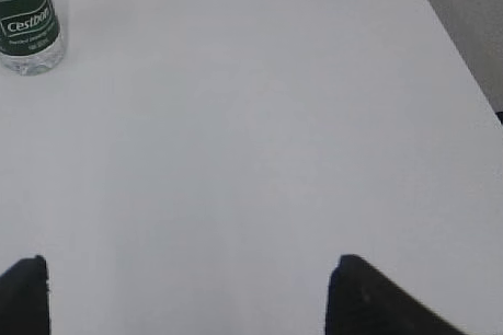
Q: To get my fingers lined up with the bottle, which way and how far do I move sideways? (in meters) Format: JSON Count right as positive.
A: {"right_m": -0.116}
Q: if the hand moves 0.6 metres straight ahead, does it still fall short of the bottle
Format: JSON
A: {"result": false}
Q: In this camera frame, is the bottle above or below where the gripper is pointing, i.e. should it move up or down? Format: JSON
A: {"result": "up"}
